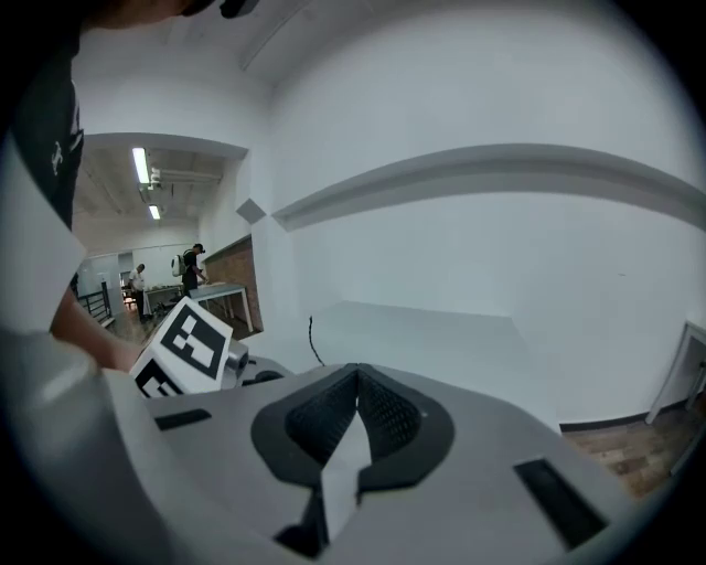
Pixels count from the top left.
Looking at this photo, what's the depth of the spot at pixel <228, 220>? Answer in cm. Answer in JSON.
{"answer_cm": 226.7}
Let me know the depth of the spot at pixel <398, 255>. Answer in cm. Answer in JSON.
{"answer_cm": 95.4}
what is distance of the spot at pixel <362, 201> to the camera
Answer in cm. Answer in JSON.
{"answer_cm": 102.4}
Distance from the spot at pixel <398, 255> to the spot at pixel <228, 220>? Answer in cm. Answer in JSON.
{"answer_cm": 282.8}
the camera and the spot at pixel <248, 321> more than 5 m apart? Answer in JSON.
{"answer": false}
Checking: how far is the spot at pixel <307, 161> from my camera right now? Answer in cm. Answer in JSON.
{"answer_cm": 102.7}
